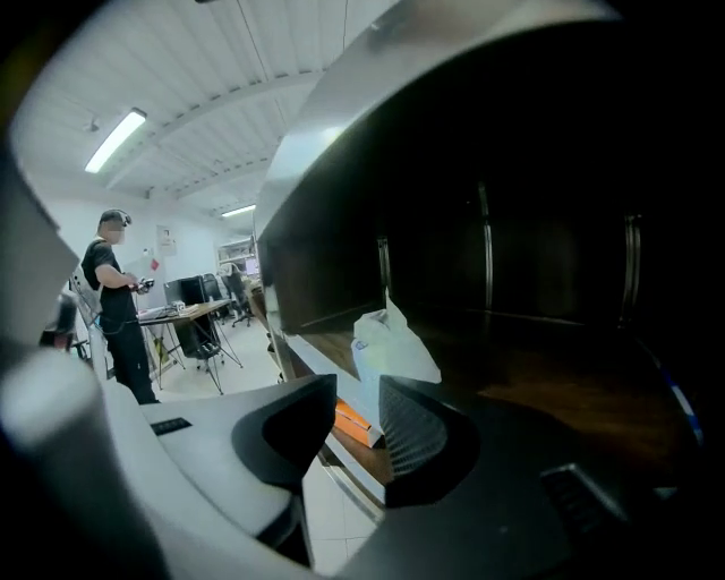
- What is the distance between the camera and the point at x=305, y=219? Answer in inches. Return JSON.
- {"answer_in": 10.9}
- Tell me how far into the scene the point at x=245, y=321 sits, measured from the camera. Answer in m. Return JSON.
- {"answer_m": 2.730}
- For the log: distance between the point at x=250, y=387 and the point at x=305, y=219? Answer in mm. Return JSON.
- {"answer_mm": 1491}
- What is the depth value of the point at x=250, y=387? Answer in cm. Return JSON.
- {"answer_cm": 112.5}
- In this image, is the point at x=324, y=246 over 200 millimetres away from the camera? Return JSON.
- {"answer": true}
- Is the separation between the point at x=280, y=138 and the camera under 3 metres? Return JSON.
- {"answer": true}
